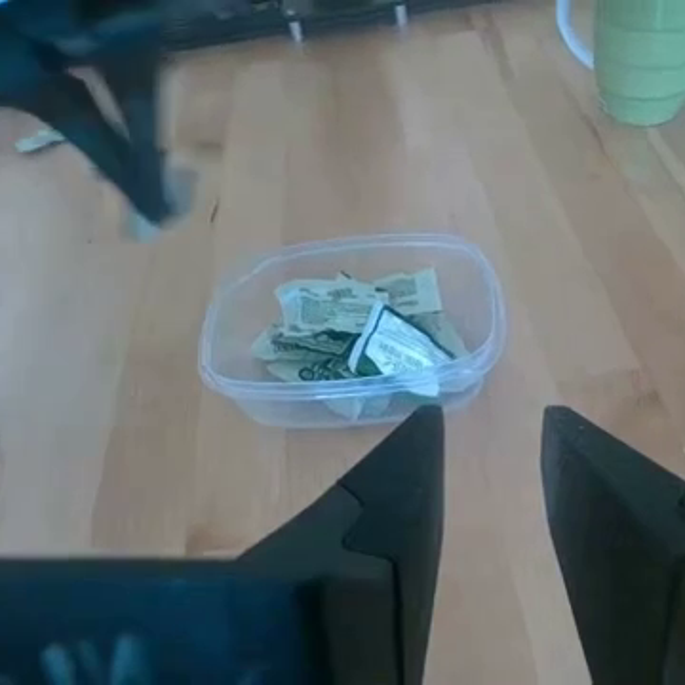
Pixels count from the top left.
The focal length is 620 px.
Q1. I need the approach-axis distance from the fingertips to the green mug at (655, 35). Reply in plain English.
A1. The approach-axis offset between the TCP and the green mug at (655, 35) is 355 millimetres.

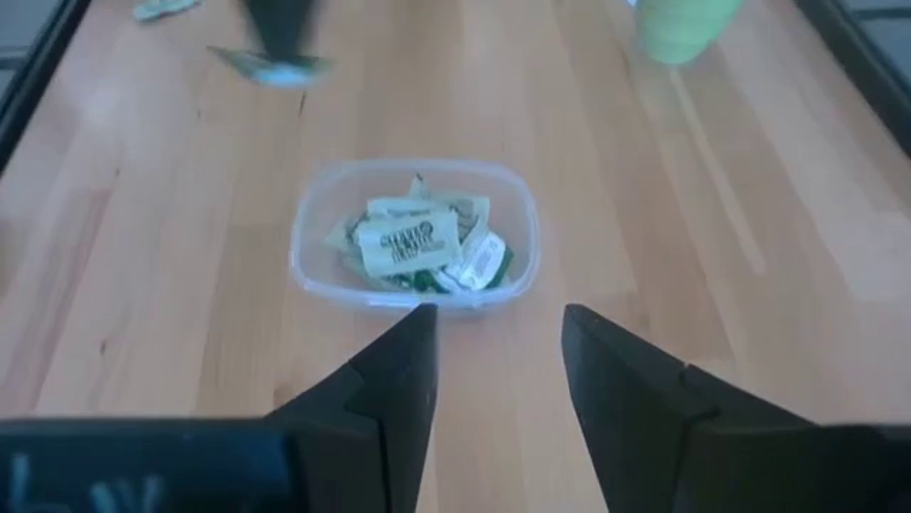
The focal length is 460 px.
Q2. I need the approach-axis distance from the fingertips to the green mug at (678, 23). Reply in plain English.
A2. The approach-axis offset between the TCP and the green mug at (678, 23) is 320 millimetres.

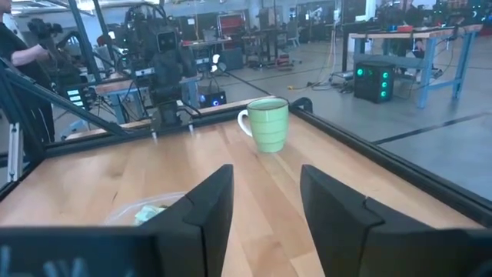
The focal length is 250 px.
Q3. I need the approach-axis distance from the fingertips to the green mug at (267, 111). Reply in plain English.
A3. The approach-axis offset between the TCP and the green mug at (267, 111) is 393 millimetres.

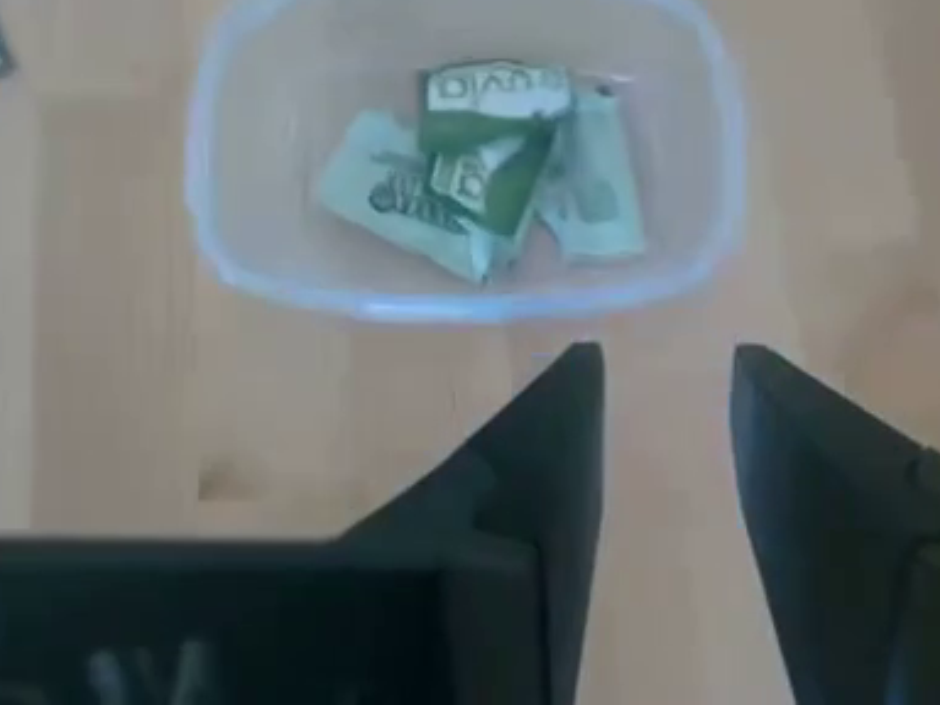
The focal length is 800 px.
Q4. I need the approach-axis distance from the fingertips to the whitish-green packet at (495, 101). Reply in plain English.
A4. The approach-axis offset between the TCP and the whitish-green packet at (495, 101) is 149 millimetres.

